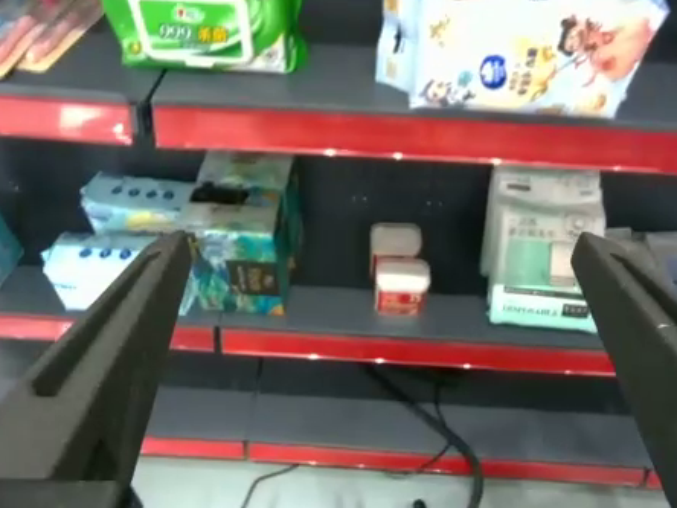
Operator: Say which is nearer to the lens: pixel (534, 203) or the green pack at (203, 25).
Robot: green pack at (203, 25)
